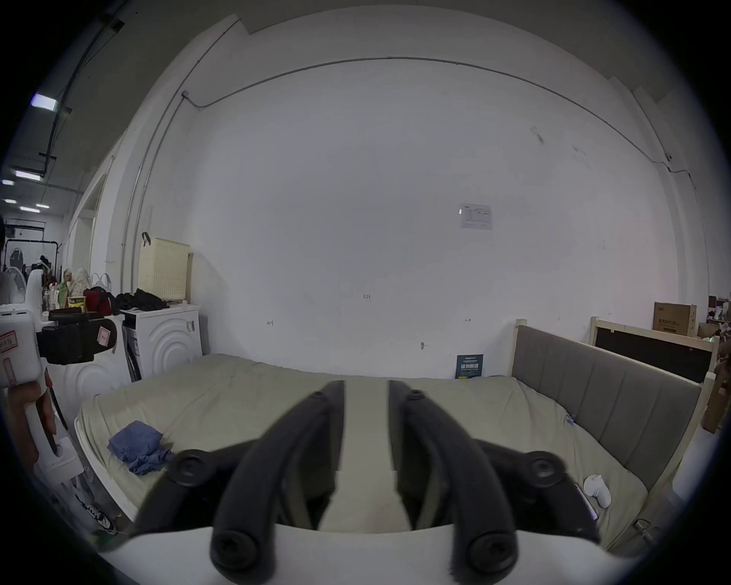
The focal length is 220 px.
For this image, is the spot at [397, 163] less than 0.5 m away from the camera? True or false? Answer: false
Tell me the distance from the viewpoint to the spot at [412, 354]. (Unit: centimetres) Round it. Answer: 123 cm, roughly.
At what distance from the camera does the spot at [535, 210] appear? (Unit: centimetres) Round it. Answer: The camera is 111 cm from the spot at [535, 210].
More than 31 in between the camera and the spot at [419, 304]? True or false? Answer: true
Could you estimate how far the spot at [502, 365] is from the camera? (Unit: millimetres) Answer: Approximately 1156 mm.
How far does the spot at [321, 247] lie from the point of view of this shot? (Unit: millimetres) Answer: Maybe 1299 mm.
